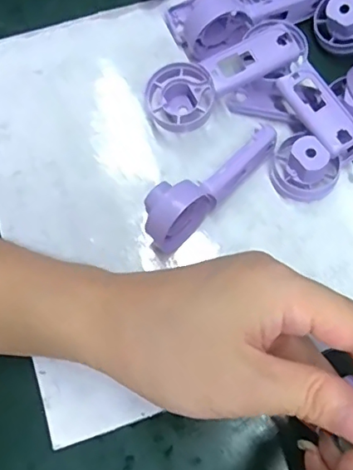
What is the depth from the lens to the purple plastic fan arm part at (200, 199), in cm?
29.1
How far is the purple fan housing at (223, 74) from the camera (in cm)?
30.8
